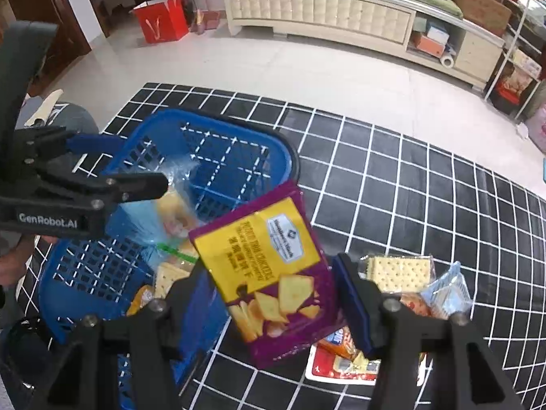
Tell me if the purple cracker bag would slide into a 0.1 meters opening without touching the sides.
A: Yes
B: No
A
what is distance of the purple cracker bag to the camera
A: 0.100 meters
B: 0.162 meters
A
